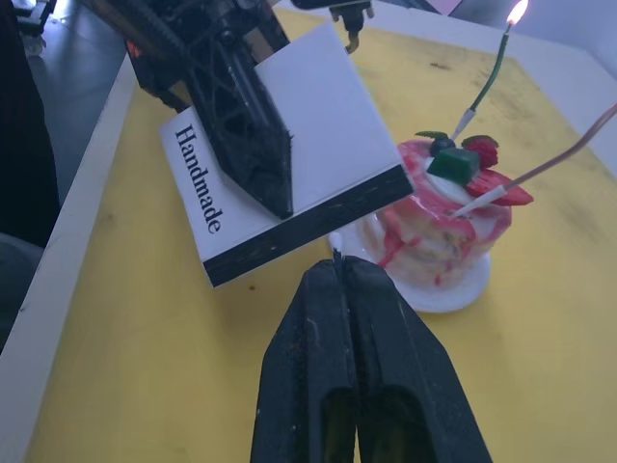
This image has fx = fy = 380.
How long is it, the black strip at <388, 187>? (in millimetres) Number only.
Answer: 75
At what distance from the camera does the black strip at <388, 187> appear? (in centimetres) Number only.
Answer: 11.6
